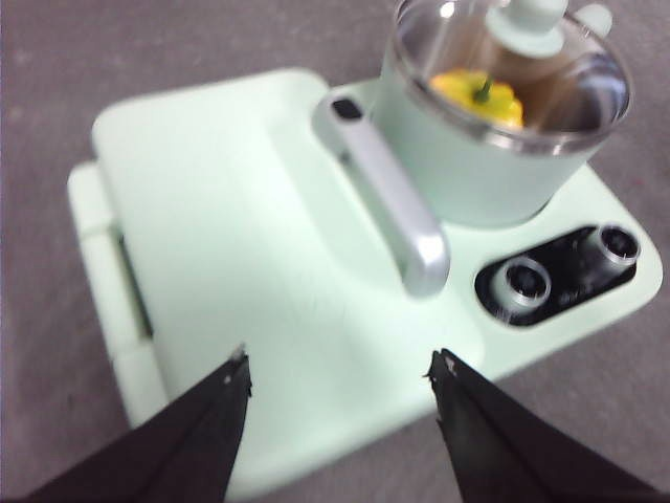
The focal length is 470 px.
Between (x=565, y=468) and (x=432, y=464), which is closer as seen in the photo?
(x=565, y=468)

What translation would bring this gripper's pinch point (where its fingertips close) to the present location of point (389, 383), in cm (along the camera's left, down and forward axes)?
(-2.4, 4.0, 11.1)

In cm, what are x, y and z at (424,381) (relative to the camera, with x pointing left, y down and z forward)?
(-4.2, 6.8, 24.8)

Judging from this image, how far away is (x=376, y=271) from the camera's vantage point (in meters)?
0.27

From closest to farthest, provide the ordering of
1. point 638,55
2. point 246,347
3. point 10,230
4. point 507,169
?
1. point 246,347
2. point 507,169
3. point 10,230
4. point 638,55

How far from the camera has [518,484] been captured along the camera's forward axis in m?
0.07

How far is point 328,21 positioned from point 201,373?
1.420 ft

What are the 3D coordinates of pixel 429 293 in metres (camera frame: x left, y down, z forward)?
(-0.048, 0.023, 0.266)

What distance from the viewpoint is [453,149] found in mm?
286

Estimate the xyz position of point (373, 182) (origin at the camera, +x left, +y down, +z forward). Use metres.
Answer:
(-0.017, -0.038, 0.264)

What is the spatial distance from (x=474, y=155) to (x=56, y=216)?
0.31m

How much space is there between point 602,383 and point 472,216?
165 millimetres

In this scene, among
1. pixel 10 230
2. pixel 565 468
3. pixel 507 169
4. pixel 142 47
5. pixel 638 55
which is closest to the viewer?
pixel 565 468

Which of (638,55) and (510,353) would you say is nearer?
(510,353)

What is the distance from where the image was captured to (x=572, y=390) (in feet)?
1.16

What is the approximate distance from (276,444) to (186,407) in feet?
0.47

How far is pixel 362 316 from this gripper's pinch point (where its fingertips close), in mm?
127

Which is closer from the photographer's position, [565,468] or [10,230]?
[565,468]

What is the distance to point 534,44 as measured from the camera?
0.946ft

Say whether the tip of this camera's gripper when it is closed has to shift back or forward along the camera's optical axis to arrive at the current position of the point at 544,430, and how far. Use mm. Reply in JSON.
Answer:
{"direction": "back", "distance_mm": 51}

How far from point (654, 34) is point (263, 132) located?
0.58 m

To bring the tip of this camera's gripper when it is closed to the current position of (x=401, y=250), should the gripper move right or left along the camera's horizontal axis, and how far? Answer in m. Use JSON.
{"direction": "right", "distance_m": 0.032}

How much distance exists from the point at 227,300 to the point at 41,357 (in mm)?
152

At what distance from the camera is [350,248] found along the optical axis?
279 mm

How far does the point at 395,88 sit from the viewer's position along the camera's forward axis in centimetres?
29.8

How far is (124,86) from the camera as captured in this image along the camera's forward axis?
435mm

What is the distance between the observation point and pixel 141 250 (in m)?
0.26
